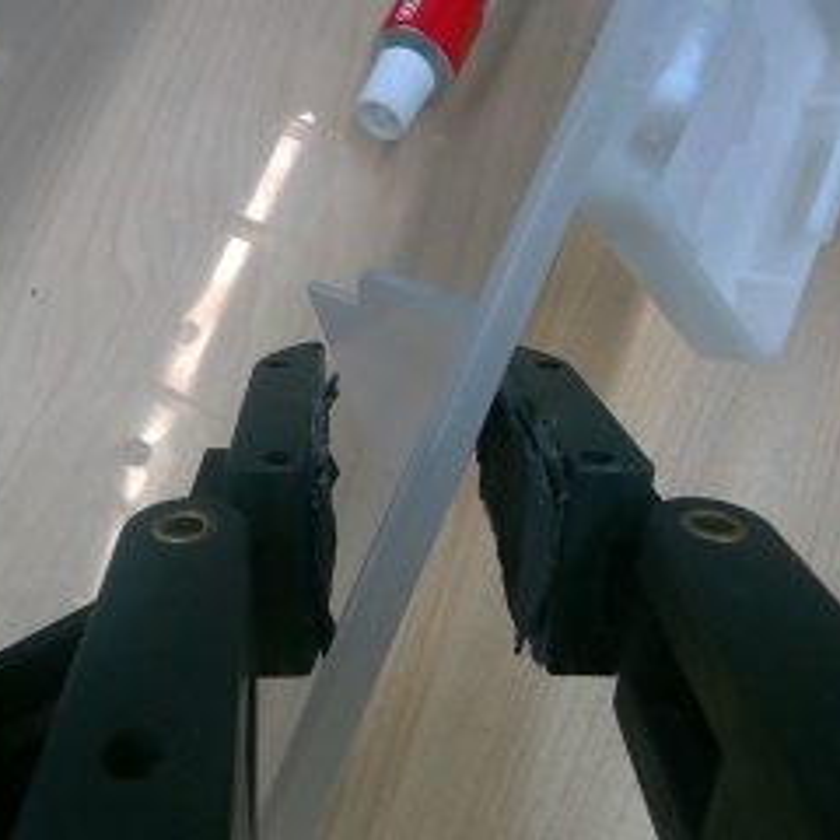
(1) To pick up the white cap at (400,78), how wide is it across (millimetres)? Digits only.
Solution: 14
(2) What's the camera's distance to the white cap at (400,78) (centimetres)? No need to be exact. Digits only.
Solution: 18
